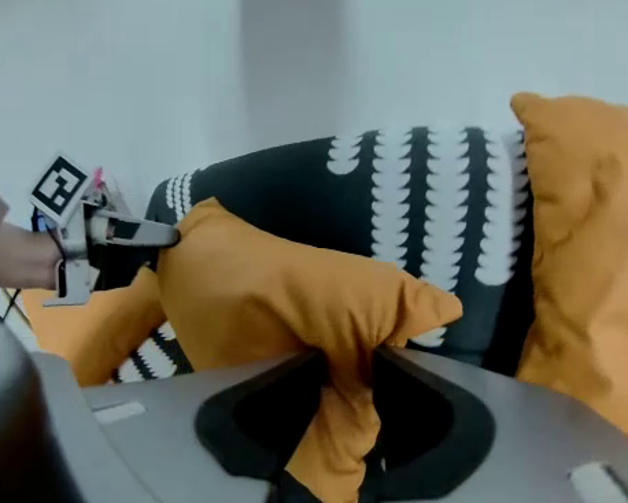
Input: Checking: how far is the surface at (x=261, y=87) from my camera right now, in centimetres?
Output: 32.2 cm
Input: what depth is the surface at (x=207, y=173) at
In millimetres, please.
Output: 443 mm
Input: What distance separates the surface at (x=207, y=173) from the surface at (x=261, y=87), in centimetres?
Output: 22.1 cm
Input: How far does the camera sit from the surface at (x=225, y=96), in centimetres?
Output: 37.2 cm
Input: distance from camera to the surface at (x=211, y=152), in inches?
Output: 18.9 in
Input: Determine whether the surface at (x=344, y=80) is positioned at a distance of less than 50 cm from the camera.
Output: yes
